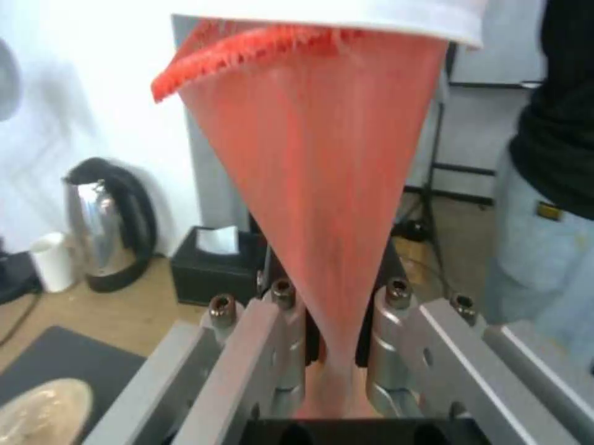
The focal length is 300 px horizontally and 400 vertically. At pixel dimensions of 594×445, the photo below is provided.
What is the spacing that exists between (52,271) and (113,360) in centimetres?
27.4

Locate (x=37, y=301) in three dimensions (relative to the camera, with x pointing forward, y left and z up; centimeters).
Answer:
(71.5, 63.8, -14.5)

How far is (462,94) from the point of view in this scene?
2.318m

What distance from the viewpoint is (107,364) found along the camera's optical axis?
0.591 metres

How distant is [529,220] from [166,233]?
0.953 metres

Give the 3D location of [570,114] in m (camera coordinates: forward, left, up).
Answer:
(0.659, -0.602, 0.181)

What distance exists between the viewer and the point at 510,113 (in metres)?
2.272

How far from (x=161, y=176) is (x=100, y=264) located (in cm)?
21.3

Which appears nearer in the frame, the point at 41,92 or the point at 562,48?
the point at 562,48

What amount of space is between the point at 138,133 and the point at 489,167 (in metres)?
2.649

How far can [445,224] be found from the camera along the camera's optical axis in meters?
2.322

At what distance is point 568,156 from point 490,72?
5.916 feet

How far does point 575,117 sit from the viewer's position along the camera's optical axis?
0.649 meters

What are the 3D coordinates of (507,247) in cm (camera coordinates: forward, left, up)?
(82.6, -58.0, -5.3)

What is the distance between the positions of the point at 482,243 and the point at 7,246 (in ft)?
8.712

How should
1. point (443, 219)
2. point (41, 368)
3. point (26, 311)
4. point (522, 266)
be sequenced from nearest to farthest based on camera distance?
point (41, 368)
point (26, 311)
point (522, 266)
point (443, 219)

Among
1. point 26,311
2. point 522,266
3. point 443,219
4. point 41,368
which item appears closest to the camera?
point 41,368

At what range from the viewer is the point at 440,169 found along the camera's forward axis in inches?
100.28

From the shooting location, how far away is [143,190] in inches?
27.78

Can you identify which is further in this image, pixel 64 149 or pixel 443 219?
pixel 443 219

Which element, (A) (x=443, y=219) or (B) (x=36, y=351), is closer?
(B) (x=36, y=351)

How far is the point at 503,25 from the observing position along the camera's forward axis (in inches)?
78.91

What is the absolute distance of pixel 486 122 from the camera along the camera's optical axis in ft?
7.697
